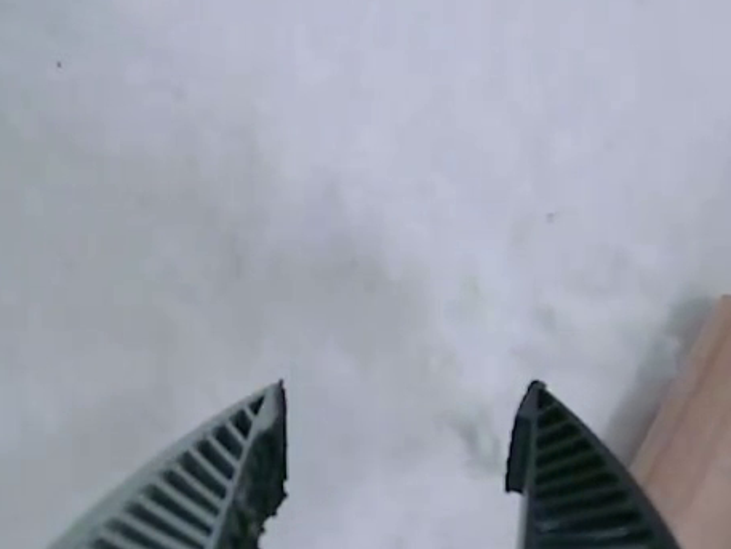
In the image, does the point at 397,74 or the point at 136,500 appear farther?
the point at 397,74

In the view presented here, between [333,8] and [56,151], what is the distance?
2.39 inches

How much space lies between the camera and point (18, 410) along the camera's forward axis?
0.14 metres

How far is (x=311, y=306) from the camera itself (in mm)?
143

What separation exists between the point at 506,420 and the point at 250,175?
0.231ft

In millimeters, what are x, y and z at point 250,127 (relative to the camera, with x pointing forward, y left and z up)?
(141, 23, 29)

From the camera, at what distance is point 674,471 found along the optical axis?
14.3 cm

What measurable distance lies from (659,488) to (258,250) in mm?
89

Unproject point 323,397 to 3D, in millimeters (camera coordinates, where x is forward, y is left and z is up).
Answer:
(145, 8, -25)

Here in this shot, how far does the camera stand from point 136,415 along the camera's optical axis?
0.467 ft

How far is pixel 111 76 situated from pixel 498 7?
0.250ft

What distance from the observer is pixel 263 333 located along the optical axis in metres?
0.14

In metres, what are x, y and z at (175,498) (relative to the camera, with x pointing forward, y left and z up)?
(0.097, 0.026, -0.030)

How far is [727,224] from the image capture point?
149 mm

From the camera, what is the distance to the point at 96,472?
0.14 metres

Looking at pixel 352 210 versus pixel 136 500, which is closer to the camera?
pixel 136 500

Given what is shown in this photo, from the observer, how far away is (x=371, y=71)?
14.2cm

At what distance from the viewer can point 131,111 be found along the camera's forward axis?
0.14 metres
